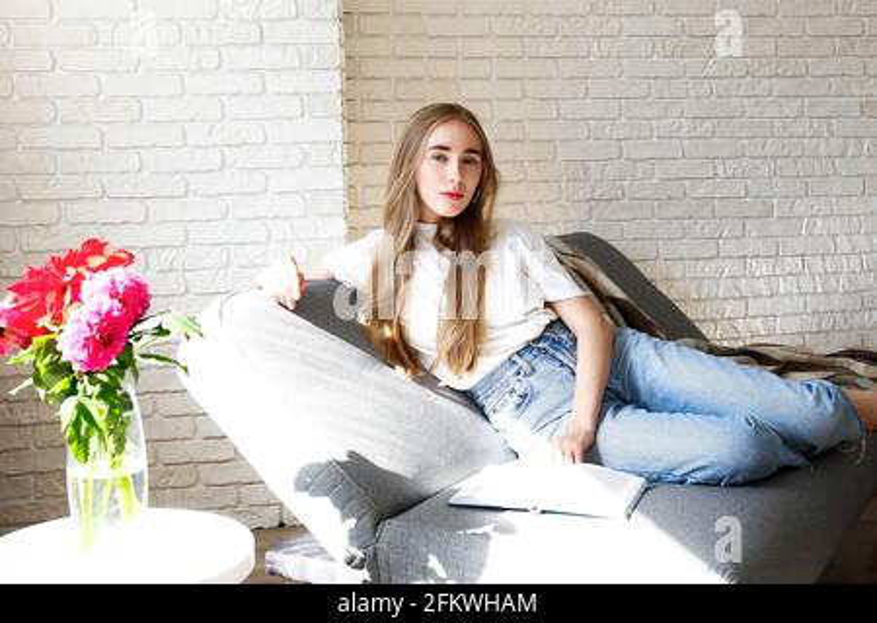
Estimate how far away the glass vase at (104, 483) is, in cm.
149.6
